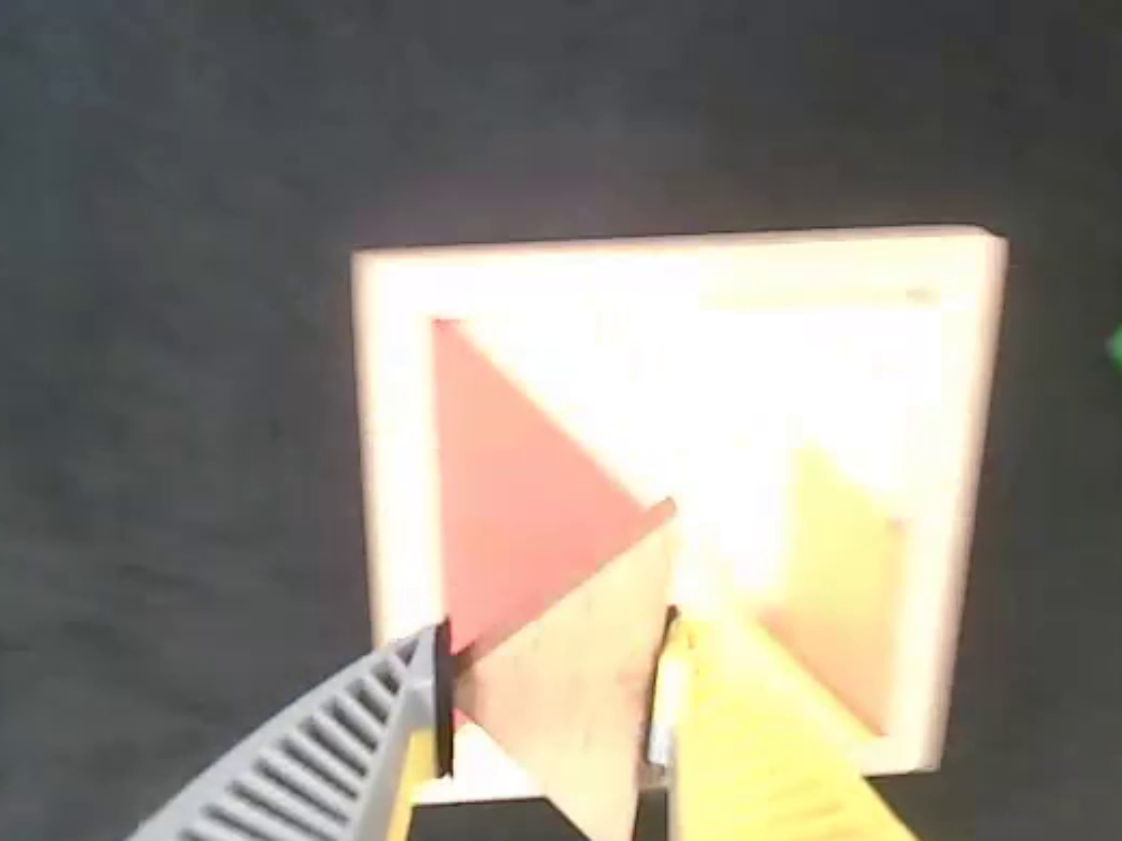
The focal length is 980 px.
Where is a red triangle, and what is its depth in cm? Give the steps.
Location: (534, 516)
Edge pixels: (441, 487), (613, 479)
Size in the image = √((613 - 441)² + (487 - 479)²) = 172 px
Actual size ≈ 3.5 cm
Depth = focal length · actual size / size in the image = 980 · 3.5 / 172 = 19.9 cm
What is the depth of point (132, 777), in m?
0.22
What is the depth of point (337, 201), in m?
0.19
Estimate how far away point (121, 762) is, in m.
0.22
